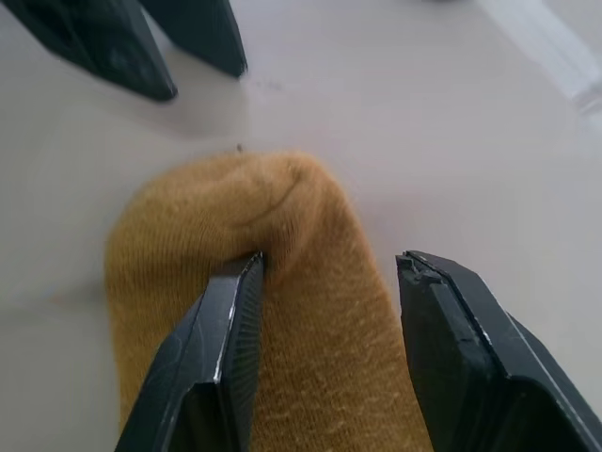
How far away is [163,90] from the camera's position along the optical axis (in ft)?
0.31

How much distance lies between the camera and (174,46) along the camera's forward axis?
143mm

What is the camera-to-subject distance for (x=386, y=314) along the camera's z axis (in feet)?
0.33

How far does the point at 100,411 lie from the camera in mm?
83

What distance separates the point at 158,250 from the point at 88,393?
36 millimetres

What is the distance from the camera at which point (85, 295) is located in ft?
0.31

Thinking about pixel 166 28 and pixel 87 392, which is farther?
pixel 166 28

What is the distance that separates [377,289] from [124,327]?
0.216ft

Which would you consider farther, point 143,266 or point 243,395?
point 143,266

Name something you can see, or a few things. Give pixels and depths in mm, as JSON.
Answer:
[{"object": "sock", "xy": [283, 301], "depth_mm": 100}]

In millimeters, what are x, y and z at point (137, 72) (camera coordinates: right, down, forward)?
(-40, -39, 93)

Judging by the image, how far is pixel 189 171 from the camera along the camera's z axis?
10.9 cm

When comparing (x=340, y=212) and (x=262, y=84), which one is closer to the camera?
(x=340, y=212)

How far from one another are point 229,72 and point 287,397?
11.7cm

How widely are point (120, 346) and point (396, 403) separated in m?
0.07

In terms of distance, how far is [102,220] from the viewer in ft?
0.34

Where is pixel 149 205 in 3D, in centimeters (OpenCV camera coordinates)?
(-3.8, -0.5, 9.5)

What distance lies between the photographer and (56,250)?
0.319 feet
